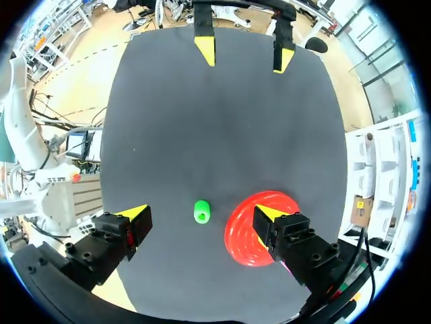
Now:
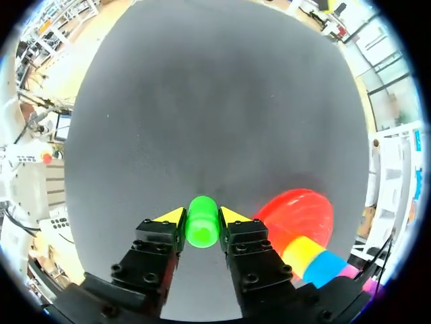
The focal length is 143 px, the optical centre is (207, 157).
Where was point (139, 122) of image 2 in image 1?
[159, 155]
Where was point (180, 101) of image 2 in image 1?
[185, 140]
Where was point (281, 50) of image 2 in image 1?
[258, 84]
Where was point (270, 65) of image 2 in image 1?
[248, 103]
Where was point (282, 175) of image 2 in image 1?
[255, 184]
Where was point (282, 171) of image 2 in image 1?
[255, 181]
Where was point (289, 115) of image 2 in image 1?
[260, 141]
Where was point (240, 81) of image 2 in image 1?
[224, 121]
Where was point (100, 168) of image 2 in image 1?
[134, 186]
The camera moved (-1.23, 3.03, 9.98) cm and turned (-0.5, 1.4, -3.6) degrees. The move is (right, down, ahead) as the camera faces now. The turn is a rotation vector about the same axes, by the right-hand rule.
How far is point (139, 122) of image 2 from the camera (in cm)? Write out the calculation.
Match in image 1: (159, 155)
Lens distortion: too large to triangulate
Depth by eye ≈ 15.3 cm
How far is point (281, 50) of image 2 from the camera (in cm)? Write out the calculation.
Match in image 1: (258, 84)
Lens distortion: too large to triangulate
Depth by eye ≈ 17.0 cm
